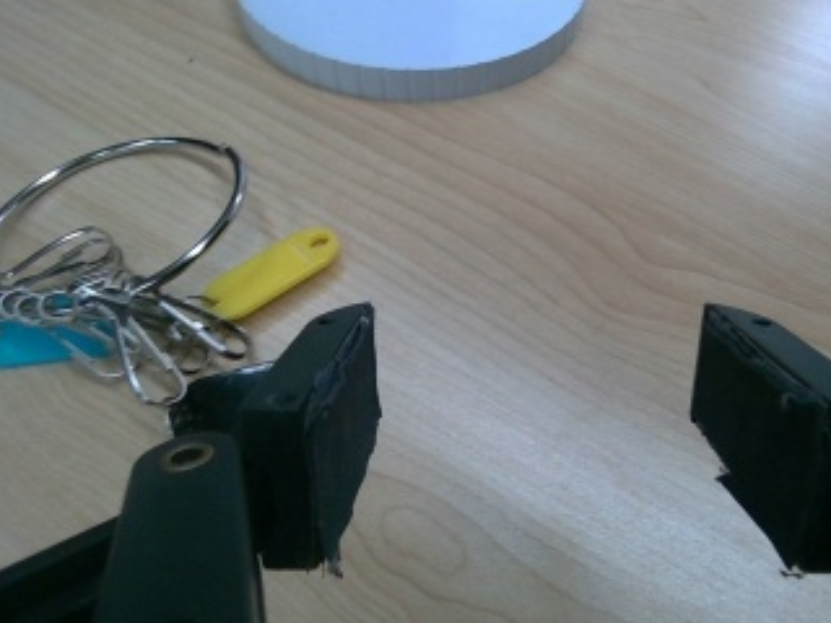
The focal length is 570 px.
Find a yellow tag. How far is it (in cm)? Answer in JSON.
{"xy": [299, 255], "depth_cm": 18.8}
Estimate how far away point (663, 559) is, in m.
0.152
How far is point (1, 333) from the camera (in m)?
0.169
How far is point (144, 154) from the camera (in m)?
0.215
